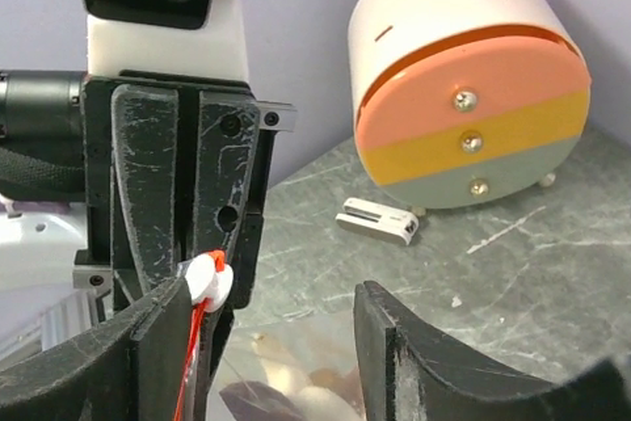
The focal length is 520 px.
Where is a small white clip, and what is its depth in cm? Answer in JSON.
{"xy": [381, 220], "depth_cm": 65.5}
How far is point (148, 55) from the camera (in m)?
0.184
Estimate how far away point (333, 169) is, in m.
0.774
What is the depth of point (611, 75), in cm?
56.7
